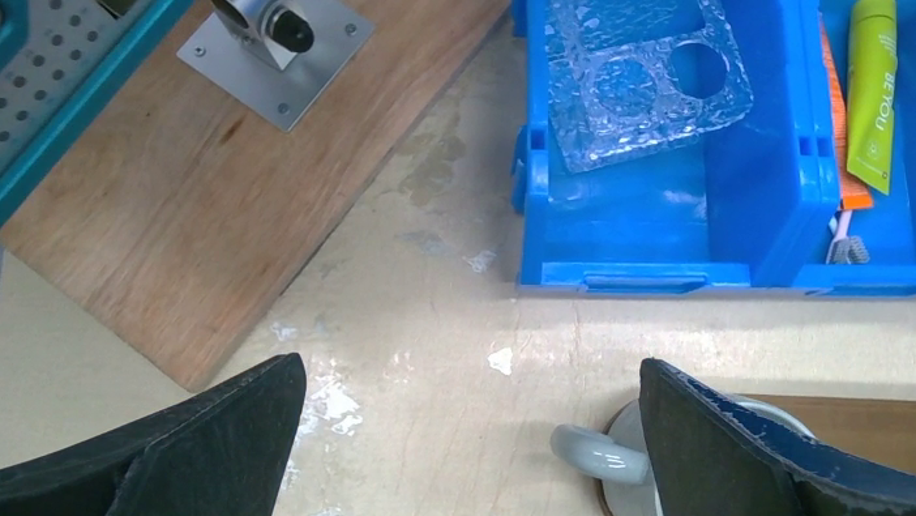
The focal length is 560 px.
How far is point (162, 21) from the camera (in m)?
0.120
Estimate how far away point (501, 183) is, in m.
0.401
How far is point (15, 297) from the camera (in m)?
0.372
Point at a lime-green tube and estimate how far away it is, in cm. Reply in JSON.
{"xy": [872, 42], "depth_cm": 39.6}
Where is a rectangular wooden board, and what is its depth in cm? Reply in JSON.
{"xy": [188, 205], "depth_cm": 37.5}
